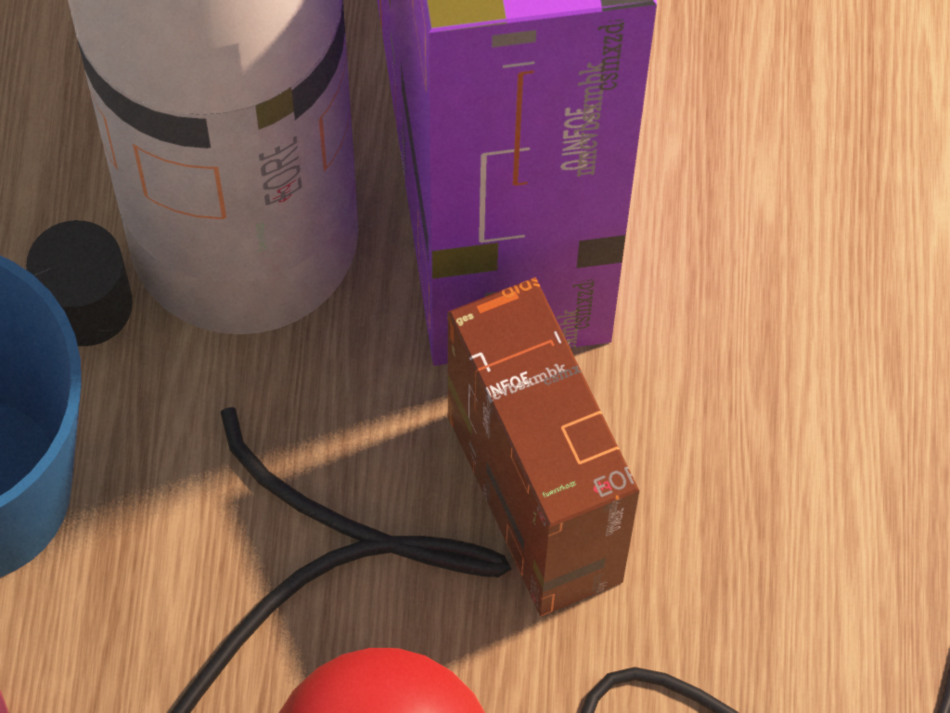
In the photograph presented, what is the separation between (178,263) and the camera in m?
0.858

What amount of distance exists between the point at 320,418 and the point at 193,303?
55 mm

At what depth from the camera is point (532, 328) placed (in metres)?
0.811

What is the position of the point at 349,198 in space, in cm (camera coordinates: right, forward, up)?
(-3.9, 87.2, 5.0)

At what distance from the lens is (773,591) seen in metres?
0.867

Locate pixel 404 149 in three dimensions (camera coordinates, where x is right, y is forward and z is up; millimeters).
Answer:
(-23, 894, 66)

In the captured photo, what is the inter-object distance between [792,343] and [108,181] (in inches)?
9.14

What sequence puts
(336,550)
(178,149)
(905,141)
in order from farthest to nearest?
(905,141) > (336,550) > (178,149)

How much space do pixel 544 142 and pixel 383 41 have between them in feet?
0.627

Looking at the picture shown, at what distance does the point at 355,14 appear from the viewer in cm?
94.8

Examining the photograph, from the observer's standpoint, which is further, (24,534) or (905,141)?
(905,141)

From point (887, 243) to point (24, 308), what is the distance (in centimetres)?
28.5

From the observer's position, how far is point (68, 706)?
0.851m

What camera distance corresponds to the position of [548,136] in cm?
76.1

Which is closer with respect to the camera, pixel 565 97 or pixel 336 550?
pixel 565 97

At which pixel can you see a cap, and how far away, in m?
[83,278], 0.873 m

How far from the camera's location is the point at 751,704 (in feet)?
2.798

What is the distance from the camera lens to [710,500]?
87.9cm
